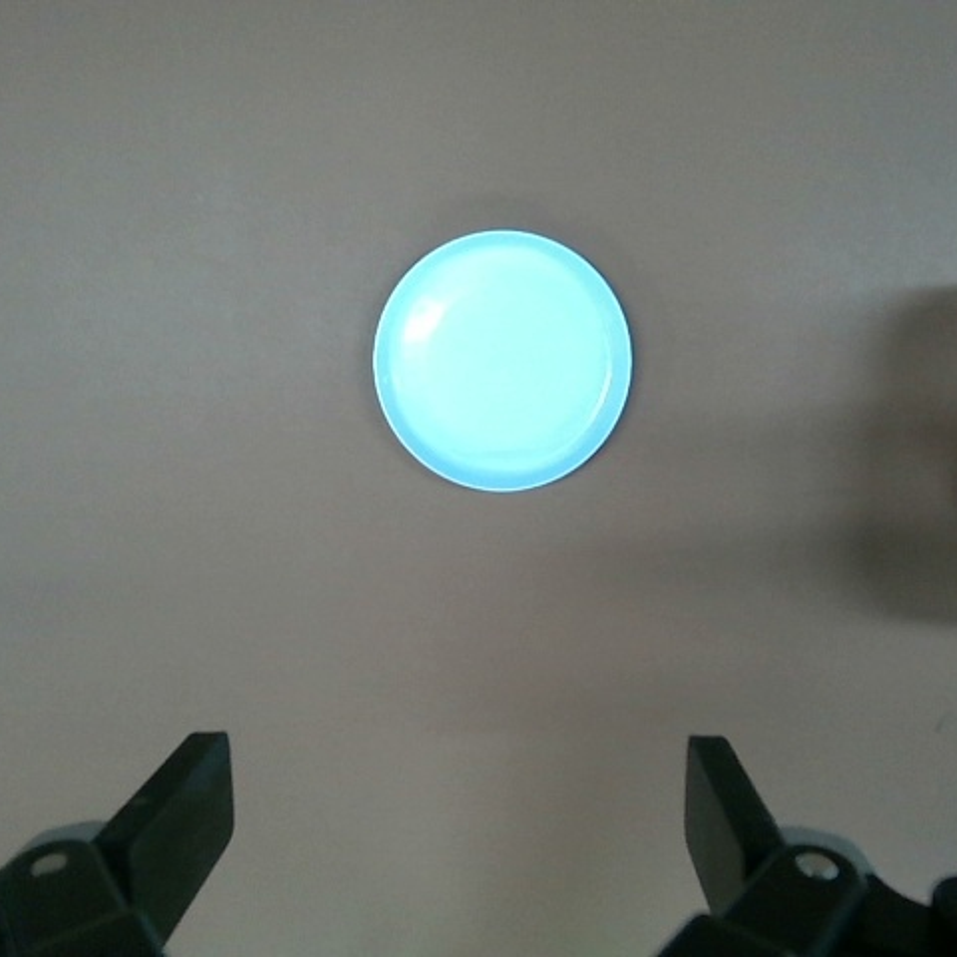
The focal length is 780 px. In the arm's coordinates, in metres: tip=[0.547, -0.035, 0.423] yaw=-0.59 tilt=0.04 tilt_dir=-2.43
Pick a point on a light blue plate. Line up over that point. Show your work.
Light blue plate: pixel (503, 357)
Spot straight below the gripper: (499, 498)
Error right in the image ≈ 0.006 m
Error up in the image ≈ 0.105 m
Image right, in the arm's axes = (cos(yaw), sin(yaw)) = (cos(-0.59), sin(-0.59)) = (0.831, -0.556)
Image up, in the arm's axes = (-sin(yaw), cos(yaw)) = (0.556, 0.831)
Move = error right × image right + error up × image up = 0.006 × (0.831, -0.556) + 0.105 × (0.556, 0.831) = (0.063, 0.084) m
Target = tip + move = (0.547, -0.035) + (0.063, 0.084) = (0.610, 0.049) m
Length of the move = √(0.063² + 0.084²) = 0.105 m
Lined up before the move (within 0.02 m)? 0.105 ≥ 0.02, so no
